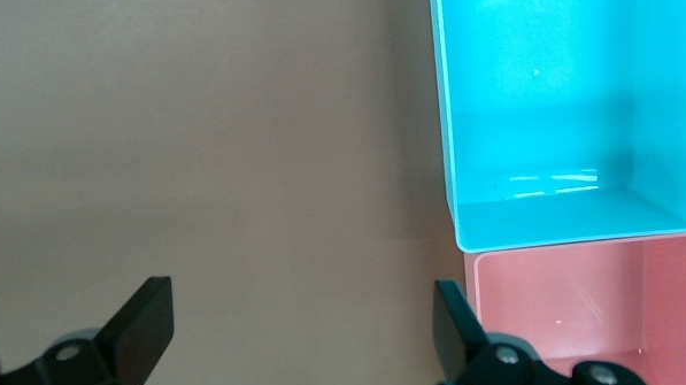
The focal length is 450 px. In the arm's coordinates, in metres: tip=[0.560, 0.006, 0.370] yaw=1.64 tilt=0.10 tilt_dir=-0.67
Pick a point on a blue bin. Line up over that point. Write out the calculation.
Blue bin: at (444, 79)
Going straight down, the gripper lands at: (344, 120)
Gap right in the image ≈ 0.098 m
Gap up in the image ≈ 0.054 m
Image right, in the arm's axes = (cos(yaw), sin(yaw)) = (cos(1.64), sin(1.64)) = (-0.069, 0.998)
Image up, in the arm's axes = (-sin(yaw), cos(yaw)) = (-0.998, -0.069)
Move = gap right · image right + gap up · image up = 0.098 · (-0.069, 0.998) + 0.054 · (-0.998, -0.069) = (-0.061, 0.094) m
Goal = tip + move = (0.560, 0.006) + (-0.061, 0.094) = (0.499, 0.100) m
Length of the move = √((-0.061)² + 0.094²) = 0.112 m
Already lined up (within 0.02 m)? 0.112 ≥ 0.02, so no
